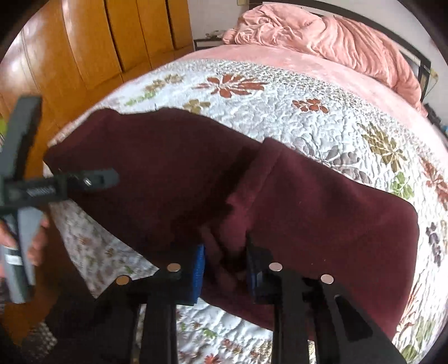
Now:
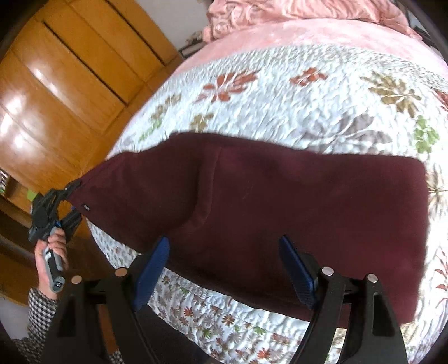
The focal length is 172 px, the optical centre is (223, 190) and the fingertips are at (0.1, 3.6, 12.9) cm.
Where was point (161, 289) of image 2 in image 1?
[102, 261]
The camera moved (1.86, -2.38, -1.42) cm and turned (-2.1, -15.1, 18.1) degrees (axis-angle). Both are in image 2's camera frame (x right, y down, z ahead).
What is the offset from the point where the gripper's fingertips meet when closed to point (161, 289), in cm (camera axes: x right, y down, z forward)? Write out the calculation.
Match in image 1: (102, 261)
Lens distortion: too large to triangulate
Depth by eye: about 18.6 cm
Right of the camera: about -8.1 cm
Down from the camera: about 12.7 cm
From the fingertips = (right, down, depth) - fingertips = (-8.1, 12.7, 18.6) - (0.1, 3.6, 12.9) = (-8.2, 9.1, 5.7) cm
Between the fingers? no
